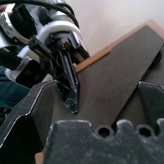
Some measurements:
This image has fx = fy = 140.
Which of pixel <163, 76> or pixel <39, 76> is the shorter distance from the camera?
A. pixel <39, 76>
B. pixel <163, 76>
B
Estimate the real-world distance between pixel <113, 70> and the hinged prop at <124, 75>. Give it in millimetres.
13 millimeters
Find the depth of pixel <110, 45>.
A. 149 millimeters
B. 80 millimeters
A
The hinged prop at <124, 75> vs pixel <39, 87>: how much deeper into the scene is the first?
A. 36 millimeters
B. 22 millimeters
A
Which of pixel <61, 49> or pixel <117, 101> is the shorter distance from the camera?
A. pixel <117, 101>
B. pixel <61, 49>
A
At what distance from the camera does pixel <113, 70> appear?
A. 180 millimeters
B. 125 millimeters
B
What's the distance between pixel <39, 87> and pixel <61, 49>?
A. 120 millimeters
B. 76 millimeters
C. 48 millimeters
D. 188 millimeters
B
